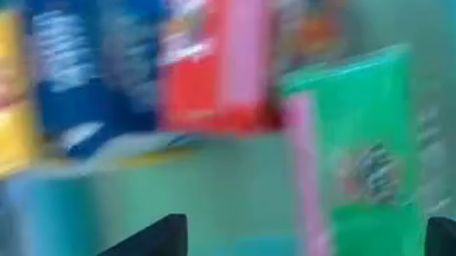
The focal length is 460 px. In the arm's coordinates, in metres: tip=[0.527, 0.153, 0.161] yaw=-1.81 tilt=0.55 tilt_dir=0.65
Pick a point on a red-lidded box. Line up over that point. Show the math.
Red-lidded box: at (256, 3)
Where the gripper would land: (340, 218)
Error right in the image ≈ -0.028 m
Error up in the image ≈ 0.068 m
Image right, in the arm's axes = (cos(yaw), sin(yaw)) = (cos(-1.81), sin(-1.81)) = (-0.237, -0.972)
Image up, in the arm's axes = (-sin(yaw), cos(yaw)) = (0.972, -0.237)
Move = error right · image right + error up · image up = -0.028 · (-0.237, -0.972) + 0.068 · (0.972, -0.237) = (0.073, 0.011) m
Target = tip + move = (0.527, 0.153) + (0.073, 0.011) = (0.600, 0.164) m
Distance to move = √(0.073² + 0.011²) = 0.074 m
Lined up before moving (within 0.02 m)? 0.074 ≥ 0.02, so no
